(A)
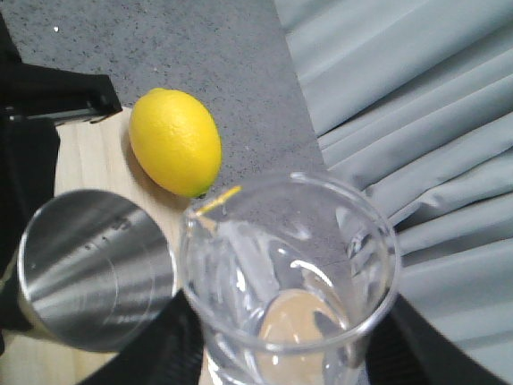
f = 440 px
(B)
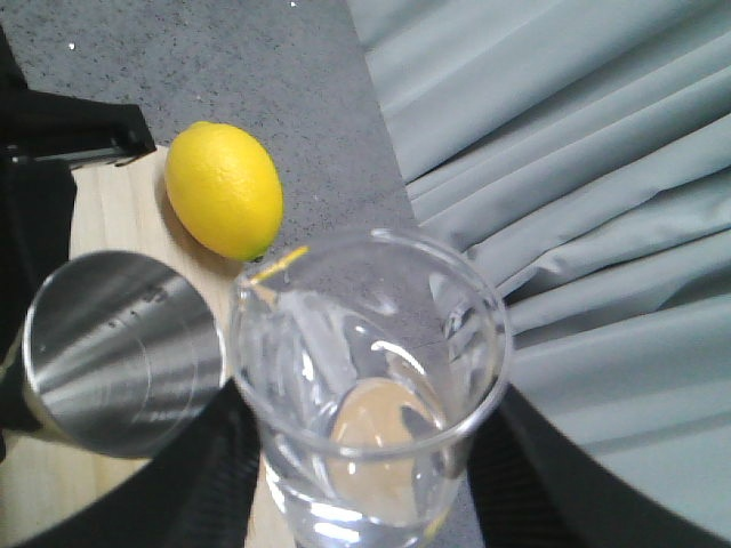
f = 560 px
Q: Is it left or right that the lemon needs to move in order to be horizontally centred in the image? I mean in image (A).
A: Right.
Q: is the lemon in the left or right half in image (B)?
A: Left.
